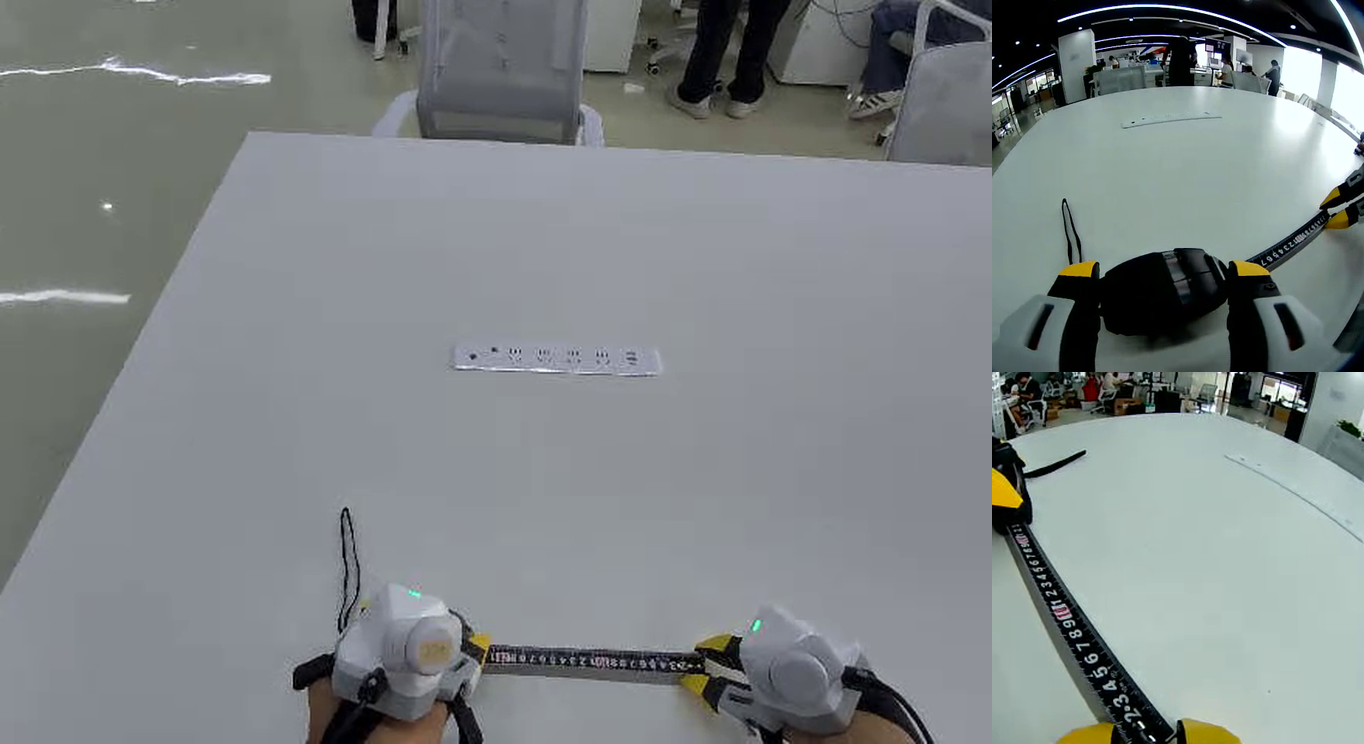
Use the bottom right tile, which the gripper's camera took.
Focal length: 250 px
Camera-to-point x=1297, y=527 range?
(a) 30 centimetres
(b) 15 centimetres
a
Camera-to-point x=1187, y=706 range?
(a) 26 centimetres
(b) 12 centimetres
b
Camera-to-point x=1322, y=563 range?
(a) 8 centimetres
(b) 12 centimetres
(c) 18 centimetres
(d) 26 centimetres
d
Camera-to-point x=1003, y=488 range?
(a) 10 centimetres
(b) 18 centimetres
b
